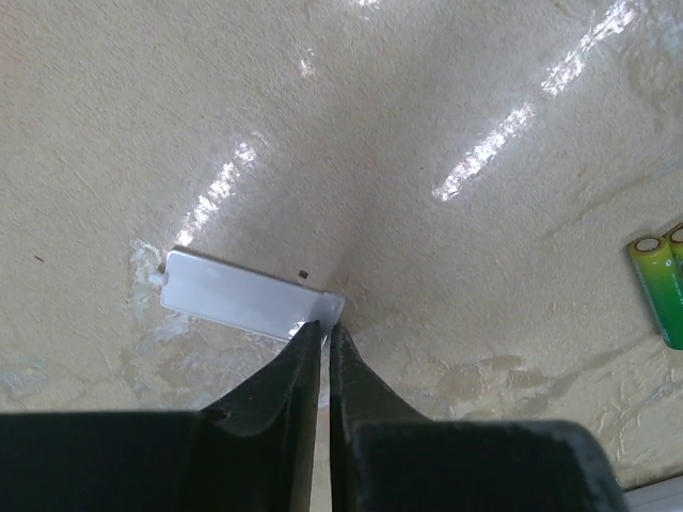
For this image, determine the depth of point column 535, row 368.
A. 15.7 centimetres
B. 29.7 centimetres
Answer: A
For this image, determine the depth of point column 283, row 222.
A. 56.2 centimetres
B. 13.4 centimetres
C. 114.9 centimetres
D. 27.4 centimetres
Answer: B
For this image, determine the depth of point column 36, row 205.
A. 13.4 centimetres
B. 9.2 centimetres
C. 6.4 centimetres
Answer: A
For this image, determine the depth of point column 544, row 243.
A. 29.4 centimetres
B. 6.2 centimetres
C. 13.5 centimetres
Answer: C
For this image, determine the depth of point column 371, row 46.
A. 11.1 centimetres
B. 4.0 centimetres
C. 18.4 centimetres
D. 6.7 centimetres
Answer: A
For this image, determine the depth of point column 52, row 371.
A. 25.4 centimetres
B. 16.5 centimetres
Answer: B
